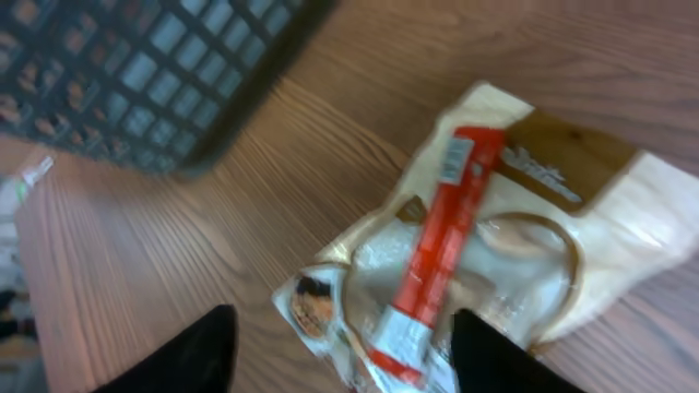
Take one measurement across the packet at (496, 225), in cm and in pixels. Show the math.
Real span ≈ 20.7 cm
Endpoints: (334, 326), (627, 144)
Apparent span = sqrt((627 - 334)^2 + (326 - 144)^2) = 345 px
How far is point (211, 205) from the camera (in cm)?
36.1
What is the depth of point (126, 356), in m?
0.347
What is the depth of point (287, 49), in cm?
35.7
